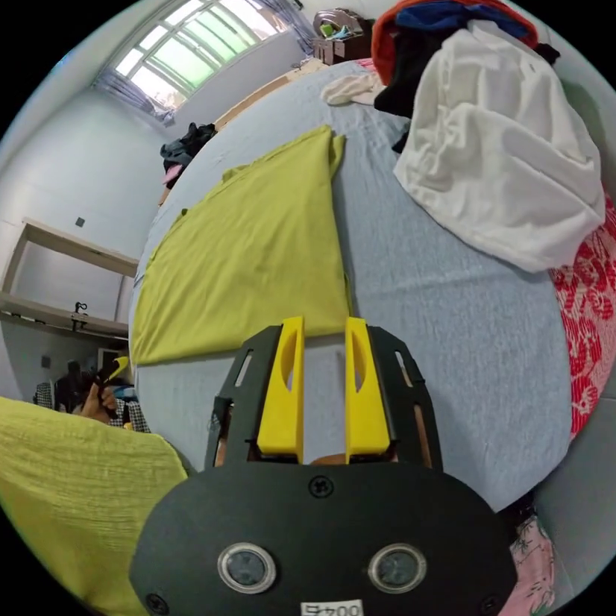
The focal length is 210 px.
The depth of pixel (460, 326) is 20.7 cm.
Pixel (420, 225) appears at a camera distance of 26.3 cm.
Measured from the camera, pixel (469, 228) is 21.3 cm away.
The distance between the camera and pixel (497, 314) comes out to 18.5 cm.
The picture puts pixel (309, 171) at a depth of 38.9 cm.
